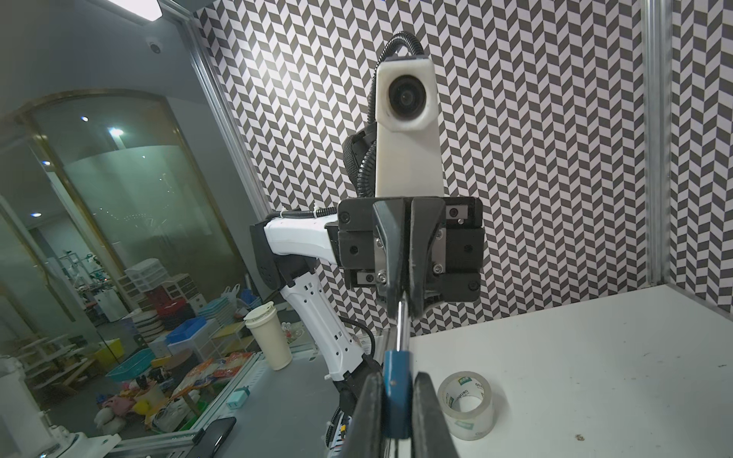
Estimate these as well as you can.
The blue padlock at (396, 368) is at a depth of 8.9 centimeters.
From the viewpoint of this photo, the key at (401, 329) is 10.1 centimeters away.
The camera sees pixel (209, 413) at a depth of 74.9 centimeters.
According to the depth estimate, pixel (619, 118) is 59.8 centimeters from the camera.
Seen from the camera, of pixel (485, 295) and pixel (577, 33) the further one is pixel (485, 295).
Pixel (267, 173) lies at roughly 71.6 centimeters from the camera.
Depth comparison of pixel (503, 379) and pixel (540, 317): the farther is pixel (540, 317).
